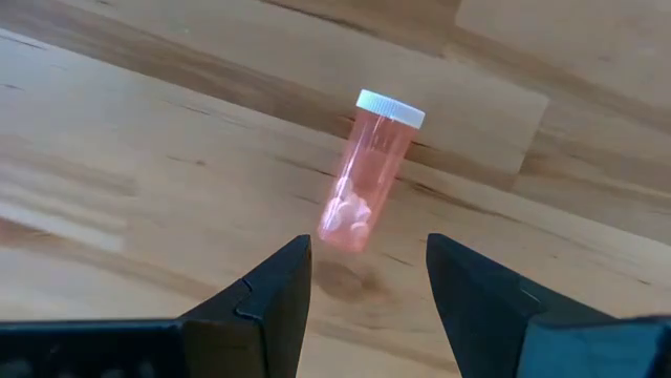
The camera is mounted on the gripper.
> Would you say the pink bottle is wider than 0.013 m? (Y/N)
Y
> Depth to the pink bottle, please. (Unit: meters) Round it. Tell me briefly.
Approximately 0.15 m.
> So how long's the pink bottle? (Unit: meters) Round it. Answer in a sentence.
I make the pink bottle about 0.07 m.
